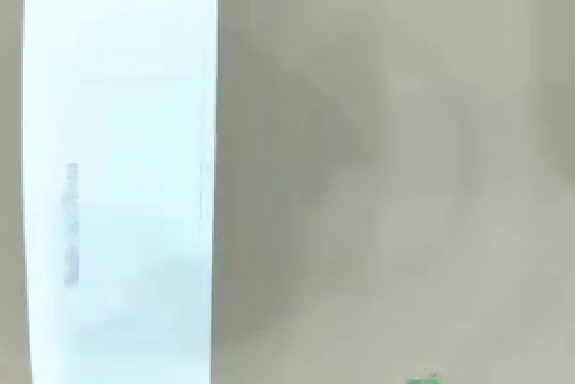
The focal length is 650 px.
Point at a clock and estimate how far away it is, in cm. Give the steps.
Pixel: (118, 204)
Edges: (24, 203), (213, 203)
Apparent size = 213 - 24 = 189 px
True size ≈ 4.7 cm
Depth = focal length × true size / apparent size = 650 × 4.7 / 189 = 16.2 cm
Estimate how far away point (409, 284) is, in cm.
24.6
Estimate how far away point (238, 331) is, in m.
0.24
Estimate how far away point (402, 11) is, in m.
0.23
